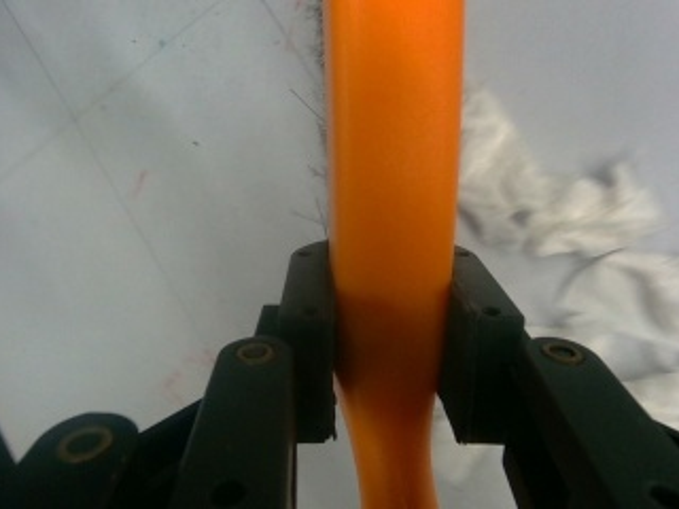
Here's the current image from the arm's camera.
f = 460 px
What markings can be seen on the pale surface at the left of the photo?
It has thin, faint straight lines that cross each other, along with a few small reddish marks and specks.
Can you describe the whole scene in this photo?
A dark gripper with two jaws is closed around a smooth, bright orange shaft that runs from the top of the view to the bottom. Behind it is a pale surface with faint lines and small marks. Some crumpled white material lies on the right.
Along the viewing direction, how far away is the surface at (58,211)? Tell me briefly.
I'd estimate 19.4 cm.
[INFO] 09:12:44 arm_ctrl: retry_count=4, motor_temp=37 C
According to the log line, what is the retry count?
4 retries
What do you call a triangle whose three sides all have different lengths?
It is called a scalene triangle.
